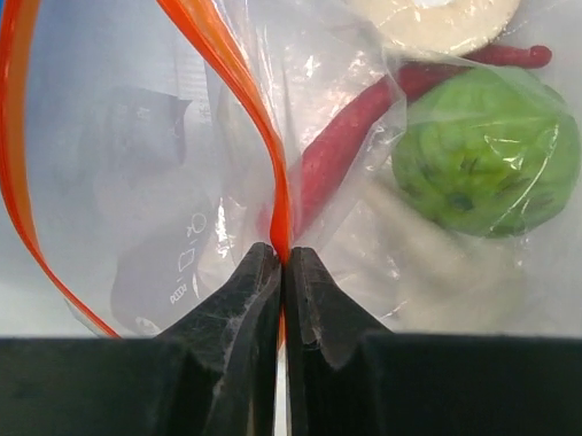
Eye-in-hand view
Not the pixel distance, the real one: how far is the spot at pixel <389, 212> from the spot at pixel <311, 82>?

Around 0.08 metres.

Which is closer to where the photo was taken from, the spot at pixel <389, 212> or the spot at pixel <249, 331>?

The spot at pixel <249, 331>.

does the spot at pixel <311, 82> sit closer to the lens than the spot at pixel <474, 43> does

No.

How far back from the lens is the spot at pixel <576, 280>?

Around 0.24 metres.

Camera distance of the spot at pixel <393, 177>?

Around 0.25 metres.

Find the distance between the spot at pixel <474, 43> and the spot at pixel <393, 177>.

Around 0.07 metres.

The spot at pixel <558, 235> — depth?

Around 0.24 metres.

Distance from the spot at pixel <558, 235> to the spot at pixel <576, 280>?

Around 0.02 metres.

